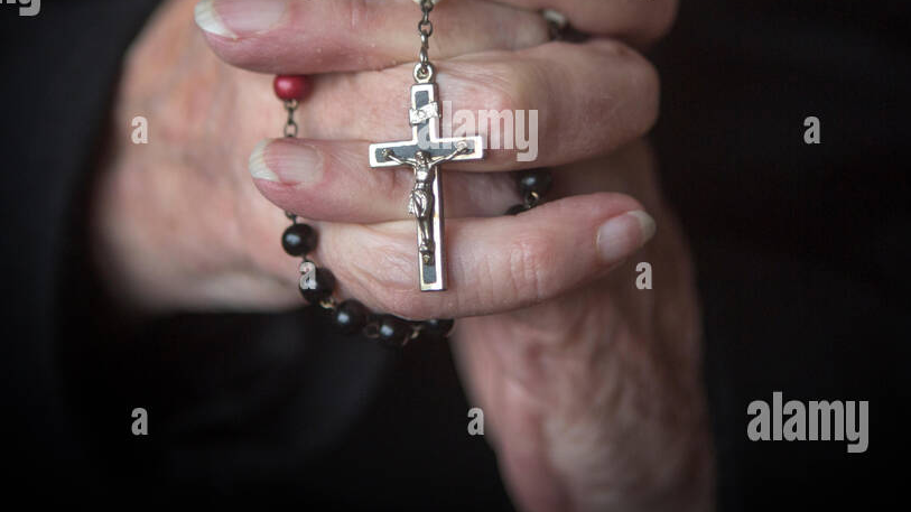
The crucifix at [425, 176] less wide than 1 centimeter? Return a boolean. false
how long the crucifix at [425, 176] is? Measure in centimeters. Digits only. 4.2
